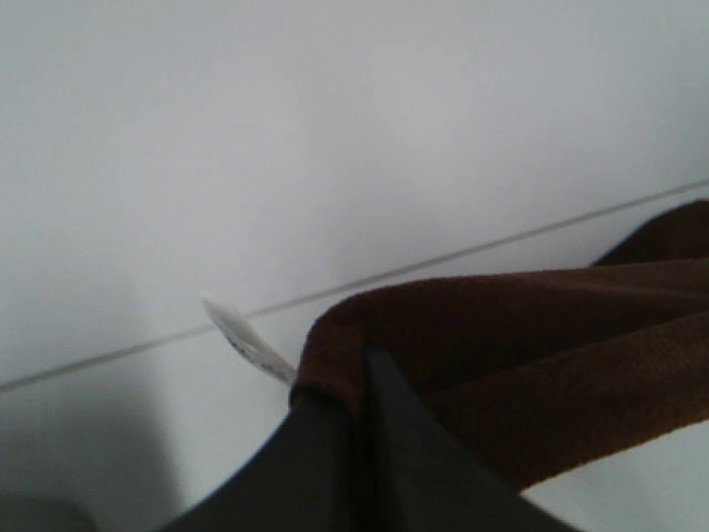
In the real scene, the surface at (187,28) and the surface at (188,90) are separated by 8.4 centimeters, point to point.
The segment joining the surface at (245,109) and the surface at (640,45) has a length of 36.6 centimeters.
The depth of the surface at (187,28) is 55.1 centimeters.
From the lens, the surface at (328,194) is about 44.5 centimeters away.
Seen from the camera, of the surface at (389,27) and the surface at (302,461) the further one is the surface at (389,27).
Seen from the camera, the surface at (188,90) lies at a depth of 51.2 centimeters.
